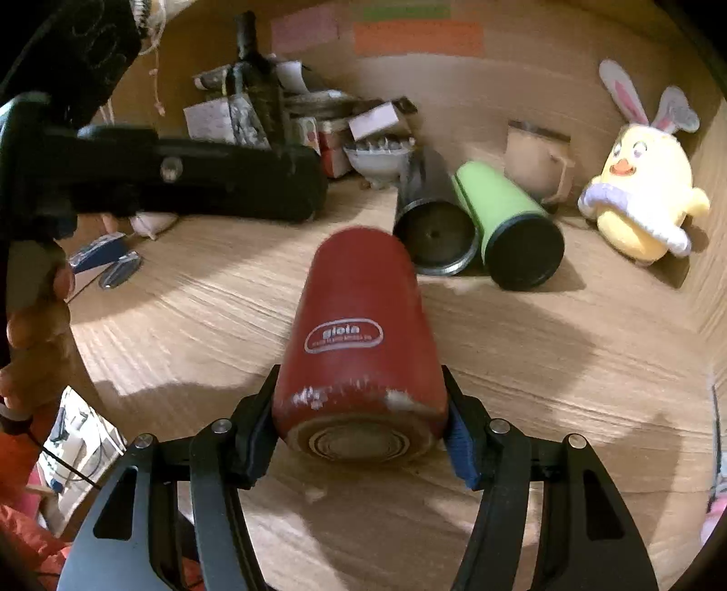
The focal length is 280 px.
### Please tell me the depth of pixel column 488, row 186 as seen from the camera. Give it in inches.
8.6

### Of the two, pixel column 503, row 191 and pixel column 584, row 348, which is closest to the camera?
pixel column 584, row 348

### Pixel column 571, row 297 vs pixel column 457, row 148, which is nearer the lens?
pixel column 571, row 297

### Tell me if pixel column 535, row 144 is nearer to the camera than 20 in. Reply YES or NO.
YES

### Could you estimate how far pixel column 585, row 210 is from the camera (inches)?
10.4

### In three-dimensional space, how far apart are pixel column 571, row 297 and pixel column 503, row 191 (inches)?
4.2

